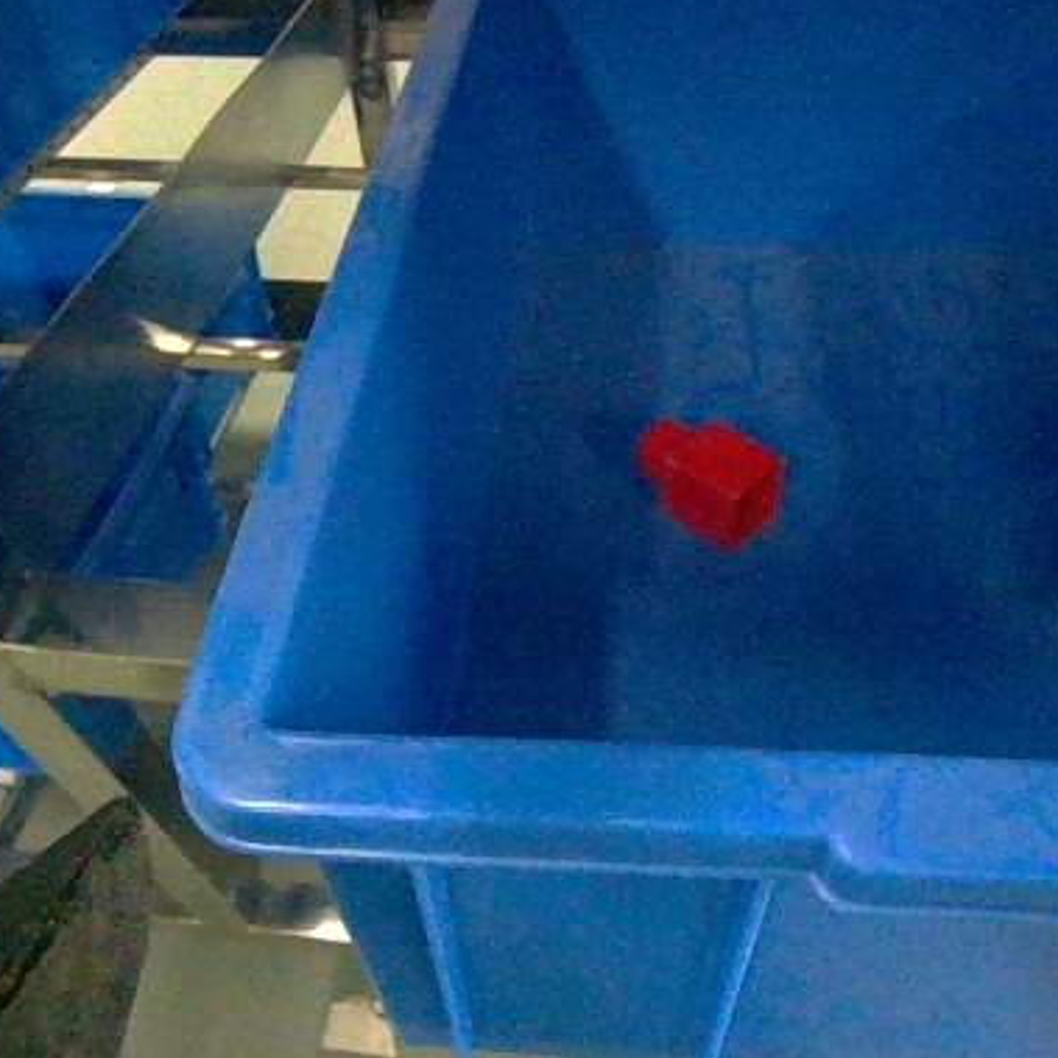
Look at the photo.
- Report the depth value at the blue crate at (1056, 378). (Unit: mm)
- 538 mm
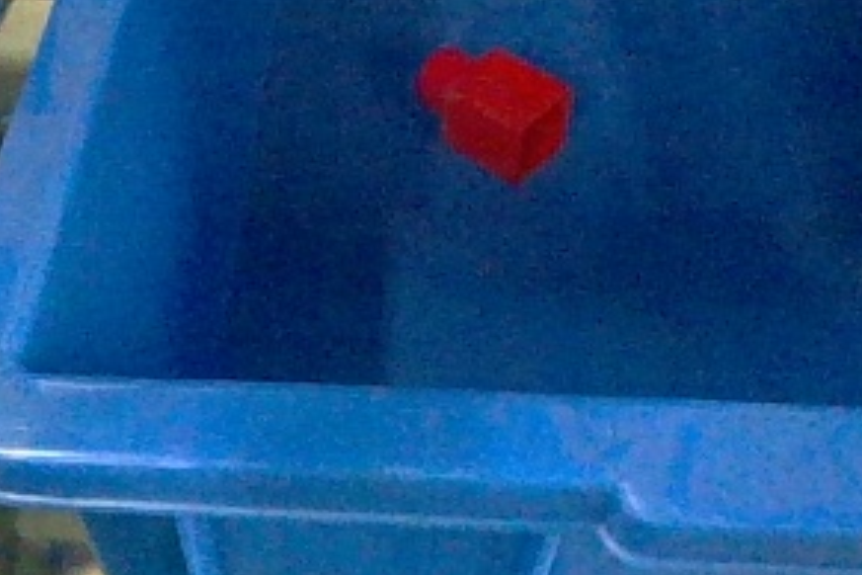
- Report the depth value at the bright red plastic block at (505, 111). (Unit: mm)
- 449 mm
